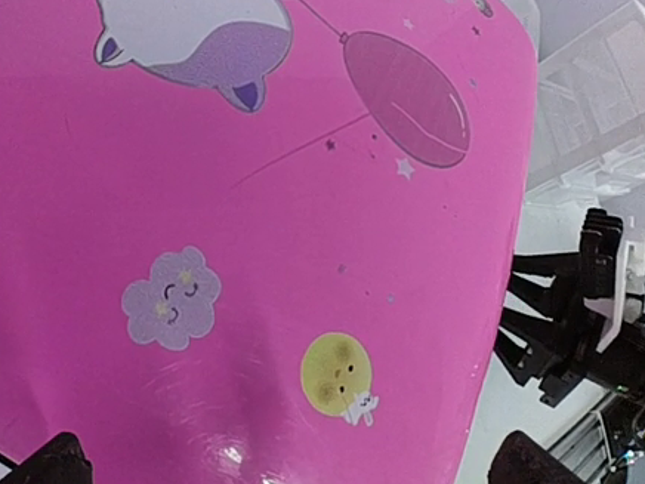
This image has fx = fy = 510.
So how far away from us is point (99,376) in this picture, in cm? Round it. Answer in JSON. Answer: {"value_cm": 12}
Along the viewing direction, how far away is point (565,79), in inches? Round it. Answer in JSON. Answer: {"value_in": 23}
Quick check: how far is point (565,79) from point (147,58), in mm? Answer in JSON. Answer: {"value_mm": 591}
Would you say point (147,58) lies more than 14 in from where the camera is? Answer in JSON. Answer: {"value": false}
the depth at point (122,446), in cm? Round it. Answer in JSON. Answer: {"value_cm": 12}
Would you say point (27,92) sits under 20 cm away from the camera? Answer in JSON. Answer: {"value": true}
